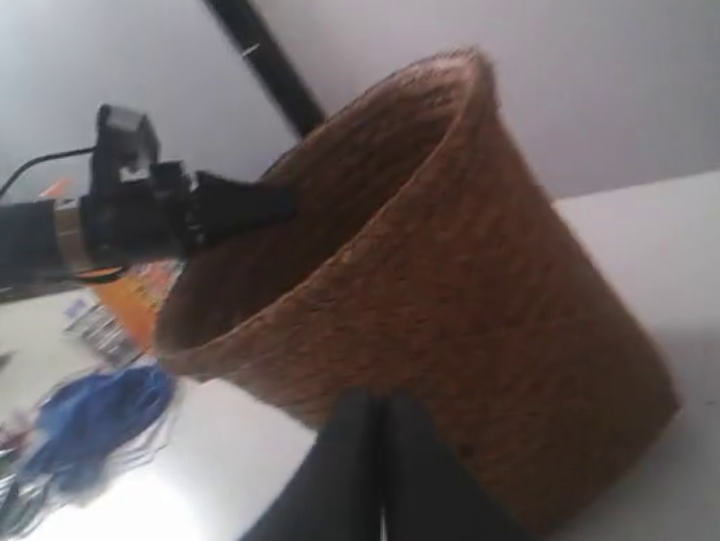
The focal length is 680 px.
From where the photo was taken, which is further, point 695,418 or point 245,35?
point 245,35

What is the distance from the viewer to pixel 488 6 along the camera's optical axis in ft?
4.007

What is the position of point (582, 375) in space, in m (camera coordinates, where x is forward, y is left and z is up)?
(0.338, -0.109, -0.052)

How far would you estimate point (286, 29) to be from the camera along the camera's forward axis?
4.767 feet

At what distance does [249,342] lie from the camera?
0.942ft

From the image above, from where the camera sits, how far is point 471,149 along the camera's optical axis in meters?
0.291

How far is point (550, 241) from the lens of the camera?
32.9 centimetres

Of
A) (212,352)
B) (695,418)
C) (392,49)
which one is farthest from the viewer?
(392,49)

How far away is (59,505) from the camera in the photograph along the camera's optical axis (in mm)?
704

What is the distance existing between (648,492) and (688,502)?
2.3 cm

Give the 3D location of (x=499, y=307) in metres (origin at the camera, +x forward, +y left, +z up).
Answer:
(0.309, -0.063, -0.017)

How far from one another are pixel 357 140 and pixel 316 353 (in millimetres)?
253

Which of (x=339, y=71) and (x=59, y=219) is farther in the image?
(x=339, y=71)

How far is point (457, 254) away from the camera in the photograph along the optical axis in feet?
0.964

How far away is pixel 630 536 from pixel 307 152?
0.330 metres

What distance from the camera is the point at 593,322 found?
0.344 metres

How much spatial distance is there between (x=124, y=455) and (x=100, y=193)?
0.355 metres

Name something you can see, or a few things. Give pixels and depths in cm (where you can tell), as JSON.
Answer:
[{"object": "basket", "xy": [481, 272], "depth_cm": 30.1}, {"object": "orange packet", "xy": [139, 293]}]
